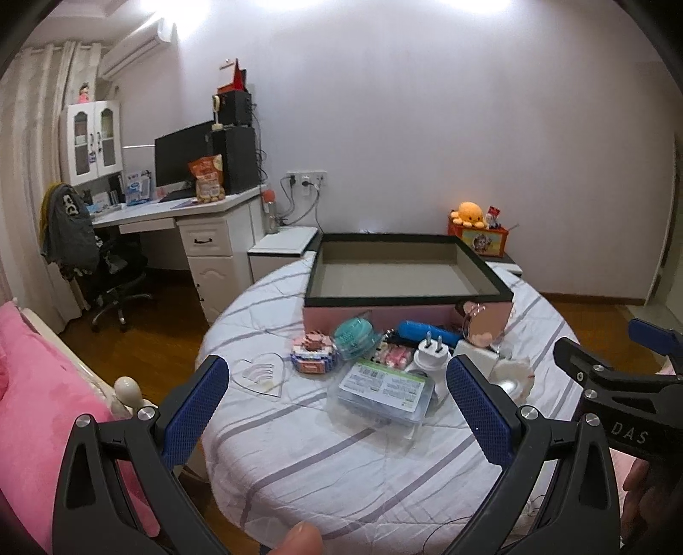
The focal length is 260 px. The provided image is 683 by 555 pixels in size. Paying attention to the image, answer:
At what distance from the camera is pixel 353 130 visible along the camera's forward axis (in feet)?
4.275

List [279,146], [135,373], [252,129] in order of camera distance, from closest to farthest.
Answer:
[135,373], [252,129], [279,146]

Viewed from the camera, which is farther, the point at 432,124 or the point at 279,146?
the point at 279,146

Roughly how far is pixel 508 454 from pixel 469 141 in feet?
5.272

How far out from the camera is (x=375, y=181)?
142.6 centimetres

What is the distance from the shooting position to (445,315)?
30.8cm

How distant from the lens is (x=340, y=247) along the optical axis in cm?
51.2

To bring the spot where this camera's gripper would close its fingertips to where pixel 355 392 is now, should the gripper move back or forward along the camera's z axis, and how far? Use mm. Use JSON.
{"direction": "forward", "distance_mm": 82}

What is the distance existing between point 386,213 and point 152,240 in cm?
193.3

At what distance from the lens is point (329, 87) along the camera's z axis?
46.90 inches

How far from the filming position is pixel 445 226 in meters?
1.477

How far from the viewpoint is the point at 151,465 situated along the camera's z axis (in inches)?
1.61

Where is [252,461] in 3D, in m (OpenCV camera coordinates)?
(-0.072, 0.156, 0.180)

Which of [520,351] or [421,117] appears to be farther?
[421,117]

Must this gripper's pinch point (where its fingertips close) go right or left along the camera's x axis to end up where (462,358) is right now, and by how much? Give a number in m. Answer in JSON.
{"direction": "right", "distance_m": 0.054}

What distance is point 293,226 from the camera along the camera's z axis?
1.621 m

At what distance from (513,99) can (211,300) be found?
2.140 metres

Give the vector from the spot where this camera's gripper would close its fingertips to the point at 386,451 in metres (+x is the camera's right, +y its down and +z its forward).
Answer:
(0.043, 0.110, 0.056)

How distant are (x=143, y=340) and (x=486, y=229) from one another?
2106mm

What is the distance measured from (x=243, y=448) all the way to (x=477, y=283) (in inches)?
16.19

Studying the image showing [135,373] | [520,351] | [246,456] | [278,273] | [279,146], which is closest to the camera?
[246,456]

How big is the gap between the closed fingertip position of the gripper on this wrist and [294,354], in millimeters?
159

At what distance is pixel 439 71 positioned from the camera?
1.038 meters

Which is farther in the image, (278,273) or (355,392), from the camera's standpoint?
(278,273)

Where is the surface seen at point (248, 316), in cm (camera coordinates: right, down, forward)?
(-12.4, 5.1, 36.0)

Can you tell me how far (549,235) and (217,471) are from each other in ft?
6.650

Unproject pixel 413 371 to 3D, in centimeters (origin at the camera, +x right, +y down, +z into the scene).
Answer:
(7.6, 8.8, 23.7)
